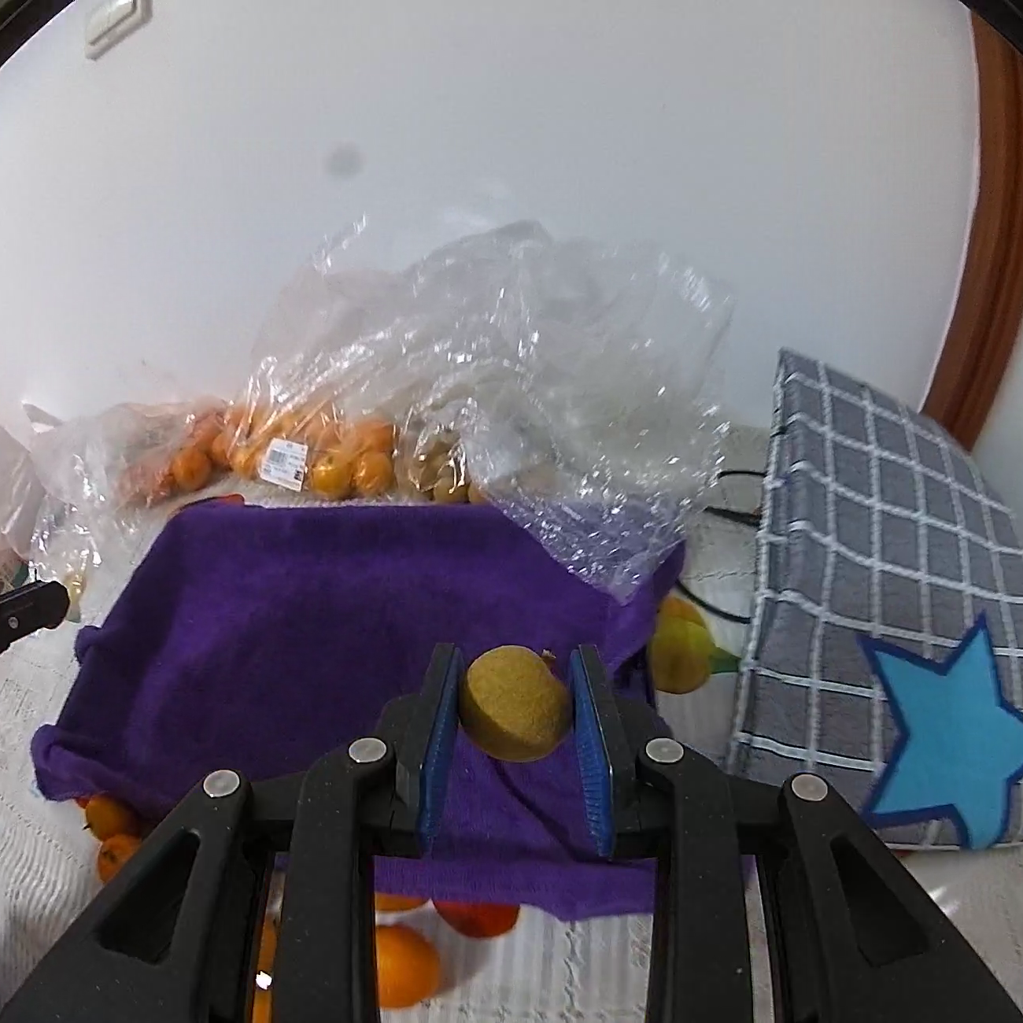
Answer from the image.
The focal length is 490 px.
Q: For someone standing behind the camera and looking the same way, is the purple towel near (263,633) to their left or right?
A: Left.
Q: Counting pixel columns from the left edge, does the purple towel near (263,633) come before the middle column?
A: Yes.
